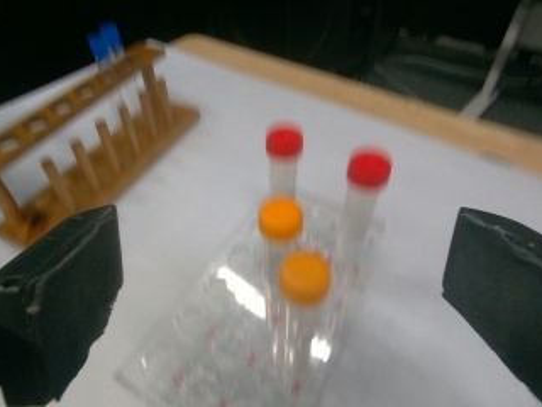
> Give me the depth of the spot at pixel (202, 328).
18.8 cm
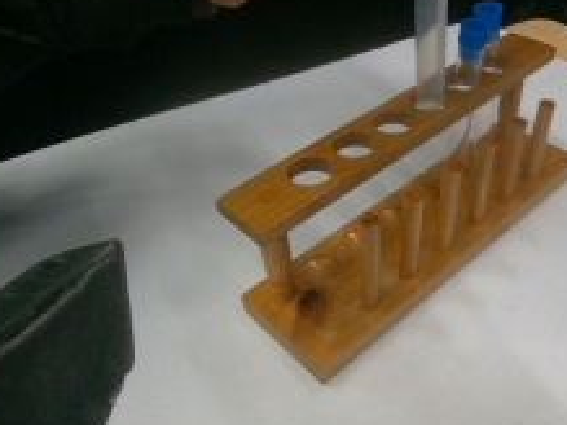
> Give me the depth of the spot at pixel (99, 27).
29.9 cm
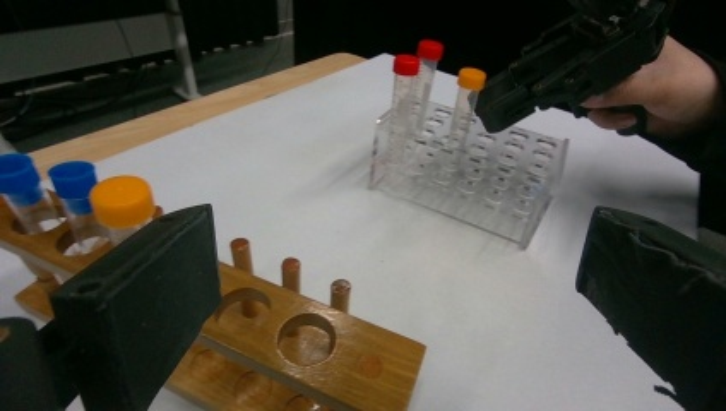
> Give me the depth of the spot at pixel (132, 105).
173.5 cm
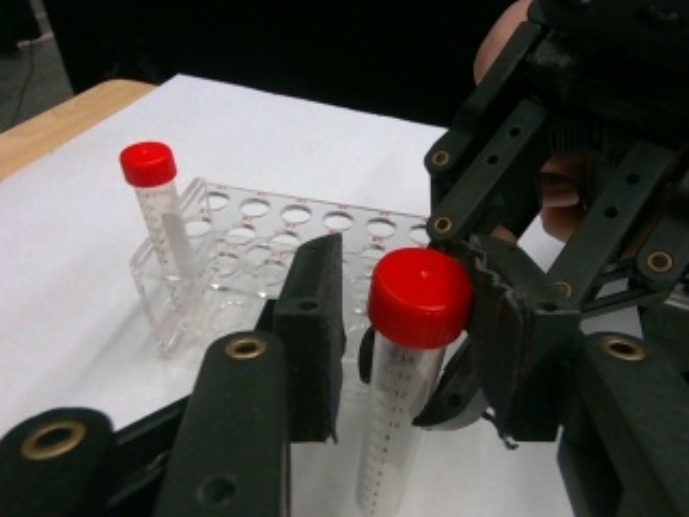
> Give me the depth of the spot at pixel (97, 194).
38.3 cm
